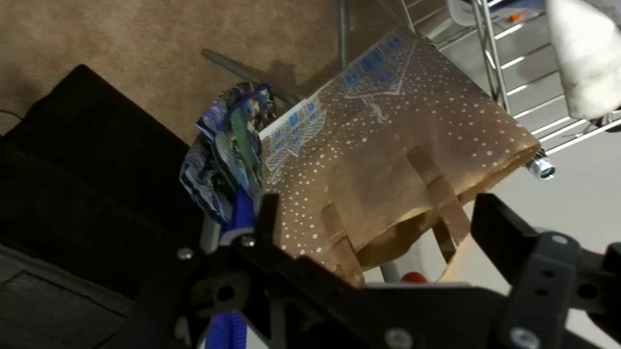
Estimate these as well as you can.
Distance of the spot at pixel (x=211, y=85) from the lens in inches? Reply in plain English. -> Roughly 52.4 inches.
What depth would a depth sensor at the camera report for the spot at pixel (x=246, y=44) in inches? Reply in plain English. -> It's roughly 48.9 inches from the lens.
How far away does the spot at pixel (x=187, y=130) sit from the point where this was shot in inches? Reply in plain English. -> Approximately 57.2 inches.
